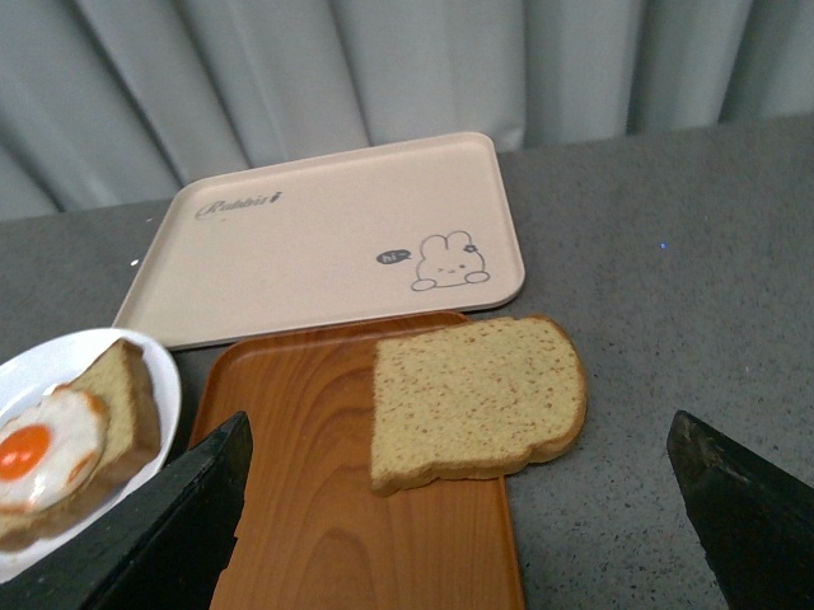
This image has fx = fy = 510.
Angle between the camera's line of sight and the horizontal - 47 deg
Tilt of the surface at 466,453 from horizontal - 9 deg
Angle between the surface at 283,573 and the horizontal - 1 deg
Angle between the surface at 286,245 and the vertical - 89 deg
